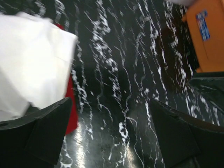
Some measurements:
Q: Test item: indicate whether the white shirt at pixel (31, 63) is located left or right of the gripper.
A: left
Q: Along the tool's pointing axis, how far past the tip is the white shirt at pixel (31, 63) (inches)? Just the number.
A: 3.1
